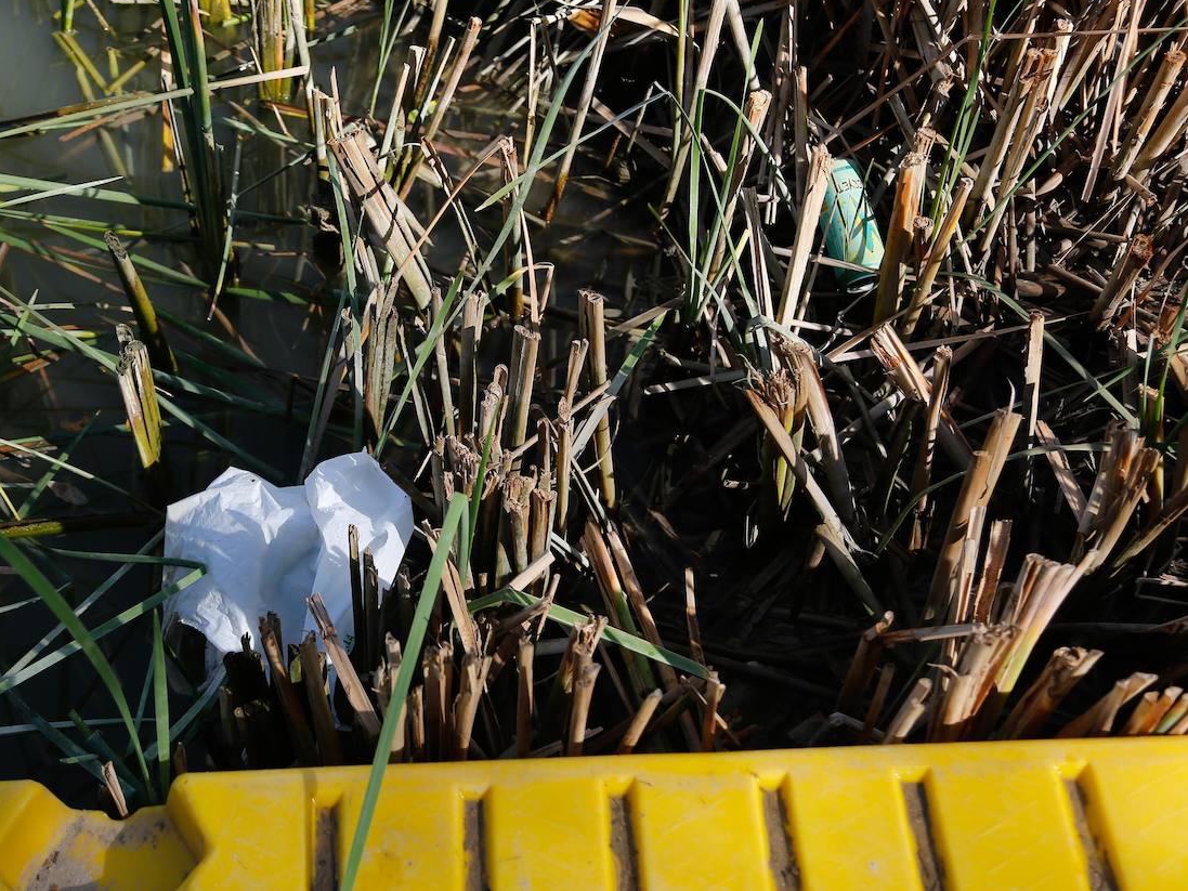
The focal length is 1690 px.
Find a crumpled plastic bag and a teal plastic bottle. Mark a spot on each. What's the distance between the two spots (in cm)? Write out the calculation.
Crumpled plastic bag: at (282, 547), depth ≈ 161.3 cm
Teal plastic bottle: at (850, 226), depth ≈ 186.5 cm
Gap in the image plane ≈ 68.5 cm
Depth gap = 186.5 − 161.3 = 25.2 cm
Distance = √(gap in the image plane² + depth gap²) = √(68.5² + 25.2²) = 73.0 cm
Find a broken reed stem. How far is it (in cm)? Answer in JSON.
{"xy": [585, 99], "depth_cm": 187.6}
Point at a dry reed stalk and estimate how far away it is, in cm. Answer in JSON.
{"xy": [701, 69], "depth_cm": 176.3}
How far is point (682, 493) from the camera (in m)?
1.78
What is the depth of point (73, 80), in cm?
224.2
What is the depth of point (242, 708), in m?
1.45
